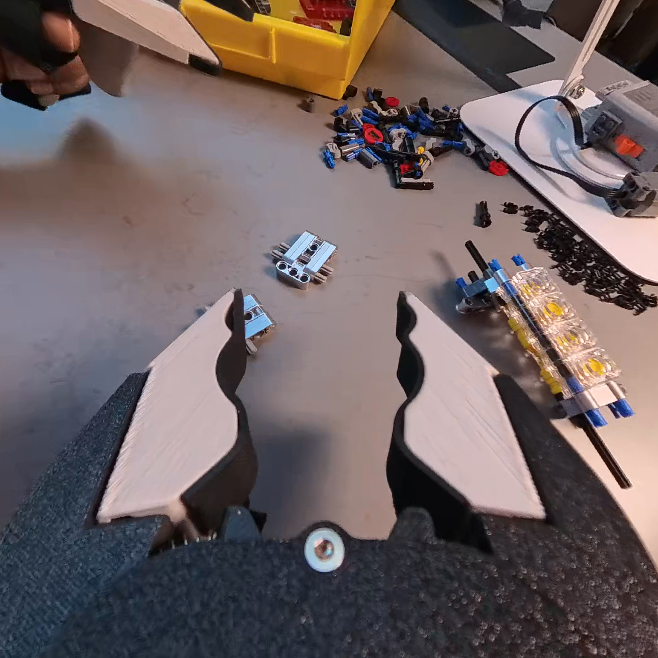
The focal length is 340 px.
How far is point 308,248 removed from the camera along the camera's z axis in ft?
0.725

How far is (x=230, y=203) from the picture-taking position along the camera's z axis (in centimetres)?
24.3

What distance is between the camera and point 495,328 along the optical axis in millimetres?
214

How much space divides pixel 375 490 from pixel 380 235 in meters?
0.163

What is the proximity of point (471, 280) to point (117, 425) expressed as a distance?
0.203m

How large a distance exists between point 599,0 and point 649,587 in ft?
7.726

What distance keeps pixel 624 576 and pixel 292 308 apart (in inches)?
6.92

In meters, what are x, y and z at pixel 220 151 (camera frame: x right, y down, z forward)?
(-0.085, -0.139, 0.268)

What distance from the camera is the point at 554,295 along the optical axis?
177mm

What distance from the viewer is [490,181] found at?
0.918ft

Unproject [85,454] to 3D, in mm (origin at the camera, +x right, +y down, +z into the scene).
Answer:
(-50, 26, 69)

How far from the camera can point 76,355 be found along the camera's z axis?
18.1cm

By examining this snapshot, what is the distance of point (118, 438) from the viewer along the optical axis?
2.87 inches

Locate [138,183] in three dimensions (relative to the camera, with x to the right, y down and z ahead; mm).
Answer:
(-136, -104, 244)

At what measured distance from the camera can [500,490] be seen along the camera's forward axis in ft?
0.212

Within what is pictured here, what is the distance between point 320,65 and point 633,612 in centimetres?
34.7

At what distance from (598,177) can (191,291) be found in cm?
32.6

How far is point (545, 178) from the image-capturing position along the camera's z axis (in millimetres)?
281
